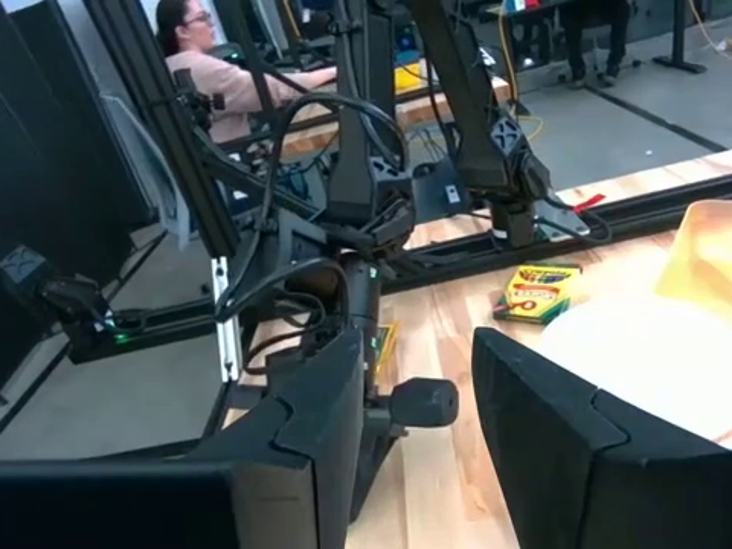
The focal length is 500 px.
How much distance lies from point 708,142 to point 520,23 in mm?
2170

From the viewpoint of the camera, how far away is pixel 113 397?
6.979 feet

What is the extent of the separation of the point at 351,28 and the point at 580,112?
370.9cm

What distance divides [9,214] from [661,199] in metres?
2.958

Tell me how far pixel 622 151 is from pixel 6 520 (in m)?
3.228

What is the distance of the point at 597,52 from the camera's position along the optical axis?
13.257 ft

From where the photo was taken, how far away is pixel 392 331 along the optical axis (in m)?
0.568

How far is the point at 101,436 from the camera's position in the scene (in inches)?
75.23

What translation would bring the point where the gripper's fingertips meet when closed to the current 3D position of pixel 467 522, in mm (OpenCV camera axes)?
(60, 161, 248)

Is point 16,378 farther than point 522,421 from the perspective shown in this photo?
Yes

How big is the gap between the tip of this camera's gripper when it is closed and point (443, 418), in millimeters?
265

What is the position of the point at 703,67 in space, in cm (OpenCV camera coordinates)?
(259.2, -158.4, 369.7)

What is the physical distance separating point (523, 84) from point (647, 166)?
7.362ft

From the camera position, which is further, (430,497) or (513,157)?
(513,157)

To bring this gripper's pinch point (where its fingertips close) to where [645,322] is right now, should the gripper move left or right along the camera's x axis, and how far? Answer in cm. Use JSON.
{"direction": "right", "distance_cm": 12.2}

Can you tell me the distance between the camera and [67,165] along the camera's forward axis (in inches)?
122.28

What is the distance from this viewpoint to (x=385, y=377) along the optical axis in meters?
0.514

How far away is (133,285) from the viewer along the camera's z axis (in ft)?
10.042

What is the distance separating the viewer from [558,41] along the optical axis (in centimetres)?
420.5

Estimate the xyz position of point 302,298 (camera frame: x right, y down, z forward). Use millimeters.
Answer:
(-48, 18, 381)

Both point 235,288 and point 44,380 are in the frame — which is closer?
point 235,288

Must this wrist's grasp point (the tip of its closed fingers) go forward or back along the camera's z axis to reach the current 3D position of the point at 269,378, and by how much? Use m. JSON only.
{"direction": "forward", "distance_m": 0.241}

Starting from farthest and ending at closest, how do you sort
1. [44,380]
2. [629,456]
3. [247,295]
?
[44,380]
[247,295]
[629,456]

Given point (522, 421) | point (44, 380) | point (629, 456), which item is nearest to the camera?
point (629, 456)

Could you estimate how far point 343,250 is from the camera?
41.3 cm

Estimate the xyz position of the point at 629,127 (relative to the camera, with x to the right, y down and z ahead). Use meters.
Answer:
(1.664, -0.930, 3.075)

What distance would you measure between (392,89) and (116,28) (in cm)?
30.1
